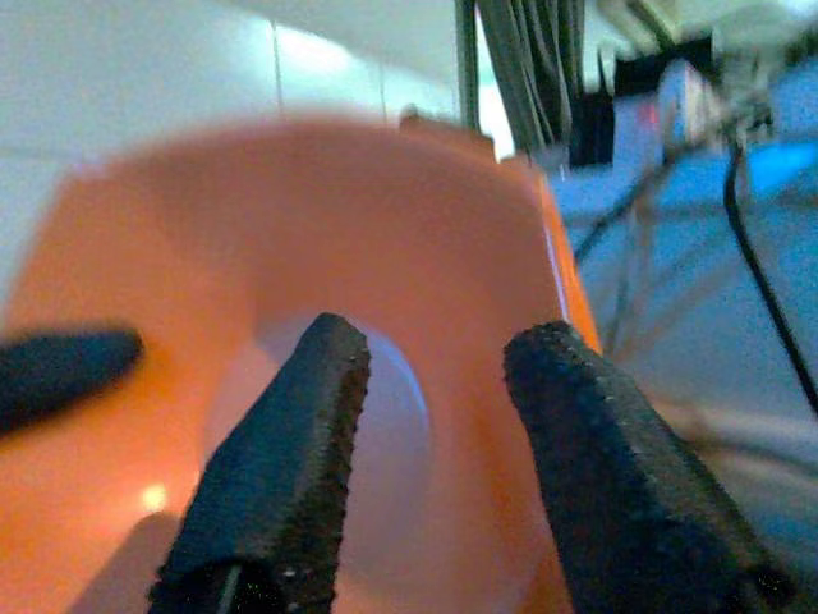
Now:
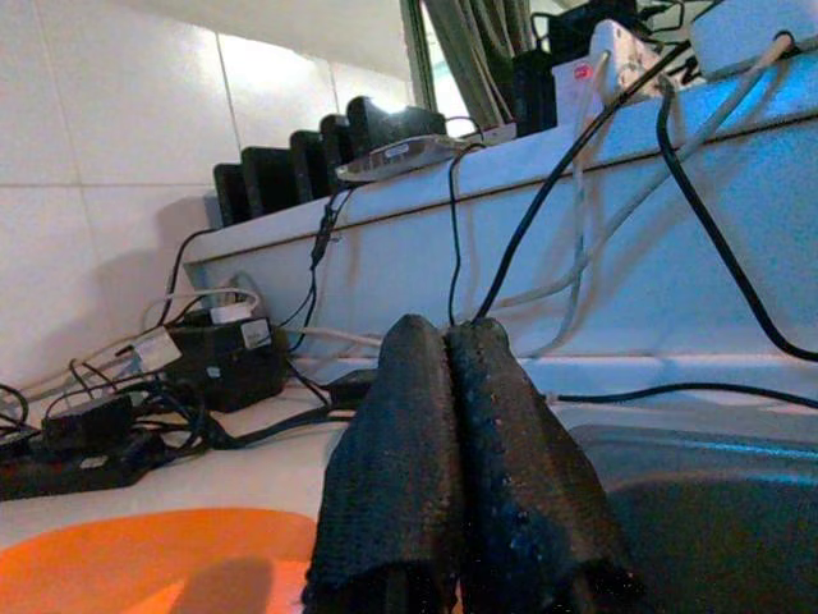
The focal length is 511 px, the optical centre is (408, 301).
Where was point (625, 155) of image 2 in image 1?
[684, 207]
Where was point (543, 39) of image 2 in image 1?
[608, 73]
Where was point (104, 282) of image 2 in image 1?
hidden
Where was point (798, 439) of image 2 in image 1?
out of view
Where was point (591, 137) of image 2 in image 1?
[649, 184]
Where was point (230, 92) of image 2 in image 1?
[280, 84]
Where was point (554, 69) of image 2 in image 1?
[616, 106]
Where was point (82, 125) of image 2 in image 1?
[133, 104]
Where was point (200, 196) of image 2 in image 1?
hidden
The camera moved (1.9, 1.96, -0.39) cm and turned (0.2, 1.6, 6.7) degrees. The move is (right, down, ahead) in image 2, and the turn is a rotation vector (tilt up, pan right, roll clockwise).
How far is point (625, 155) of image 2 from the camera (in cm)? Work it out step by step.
Same point in image 1: (684, 207)
Lens distortion: small
With the camera's turn undone = (684, 207) rotated by (-0.2, -1.6, -6.7) degrees = (653, 180)
Shift in x = 653 - 625 = 28 px
Pixels from centre = 653 - 408 = 245 px
Depth = (focal length · move right - pixels from centre · move ahead) / shift = (511 · 1.9 - 245 · (-0.39)) / 28 = (970.9 - (-95.55)) / 28 = 1066.45 / 28 = 38.1 cm
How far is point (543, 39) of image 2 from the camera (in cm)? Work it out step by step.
Same point in image 1: (608, 73)
Lens distortion: small
With the camera's turn undone = (608, 73) rotated by (-0.2, -1.6, -6.7) degrees = (564, 57)
Shift in x = 564 - 543 = 21 px
Pixels from centre = 564 - 408 = 156 px
Depth = (focal length · move right - pixels from centre · move ahead) / shift = (511 · 1.9 - 156 · (-0.39)) / 21 = (970.9 - (-60.84)) / 21 = 1031.74 / 21 = 49.1 cm
